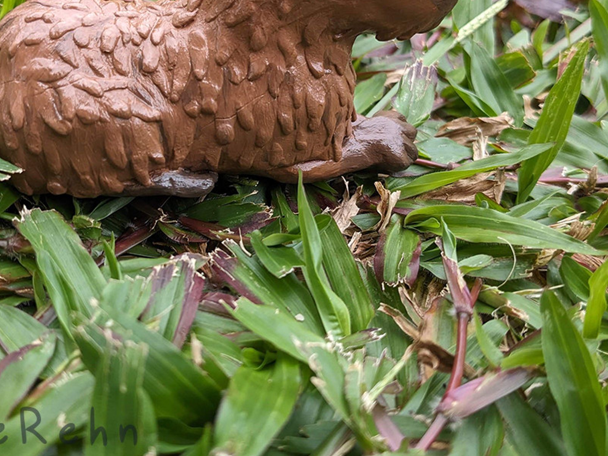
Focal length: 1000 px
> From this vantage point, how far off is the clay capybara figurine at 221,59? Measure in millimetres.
218 millimetres
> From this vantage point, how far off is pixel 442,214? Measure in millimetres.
234 millimetres
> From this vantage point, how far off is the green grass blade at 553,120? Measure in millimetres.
242 millimetres
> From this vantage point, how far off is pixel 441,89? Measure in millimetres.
282 millimetres
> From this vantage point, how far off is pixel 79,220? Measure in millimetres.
225 millimetres
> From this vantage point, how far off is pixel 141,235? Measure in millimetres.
232 millimetres
